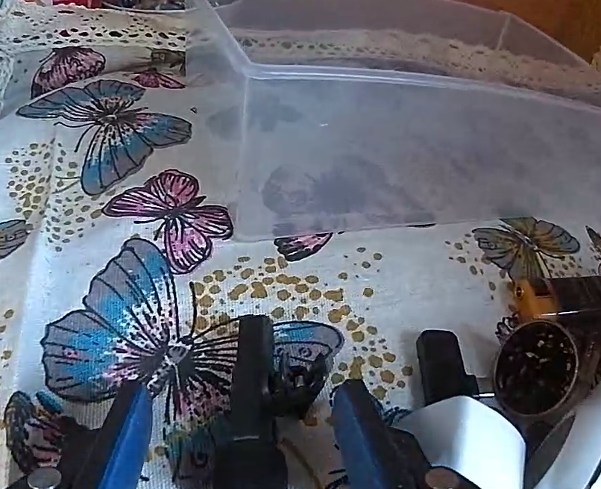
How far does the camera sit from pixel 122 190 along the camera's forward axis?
0.183 m

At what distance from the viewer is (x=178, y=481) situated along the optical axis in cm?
10.7

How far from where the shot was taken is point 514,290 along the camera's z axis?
0.184 metres

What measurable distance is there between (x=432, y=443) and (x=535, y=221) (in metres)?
0.169

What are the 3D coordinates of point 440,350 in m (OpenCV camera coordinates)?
(0.049, 0.036, 0.151)

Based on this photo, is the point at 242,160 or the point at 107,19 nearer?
the point at 242,160

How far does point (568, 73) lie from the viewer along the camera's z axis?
264mm

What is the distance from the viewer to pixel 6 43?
21.7 cm

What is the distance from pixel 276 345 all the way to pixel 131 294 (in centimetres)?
5.2

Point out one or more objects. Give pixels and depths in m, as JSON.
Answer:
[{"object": "matte black plug", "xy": [250, 428], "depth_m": 0.109}]

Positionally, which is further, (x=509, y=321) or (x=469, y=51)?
(x=469, y=51)

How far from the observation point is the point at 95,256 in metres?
0.155

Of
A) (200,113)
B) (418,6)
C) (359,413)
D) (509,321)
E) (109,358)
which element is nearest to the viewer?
(359,413)

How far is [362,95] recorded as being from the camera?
0.138 meters

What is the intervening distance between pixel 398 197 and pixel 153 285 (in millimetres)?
101

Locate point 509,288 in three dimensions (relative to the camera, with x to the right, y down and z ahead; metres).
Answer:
(0.093, 0.018, 0.187)

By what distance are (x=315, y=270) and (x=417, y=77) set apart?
7.8 centimetres

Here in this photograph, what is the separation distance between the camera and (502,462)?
9.6cm
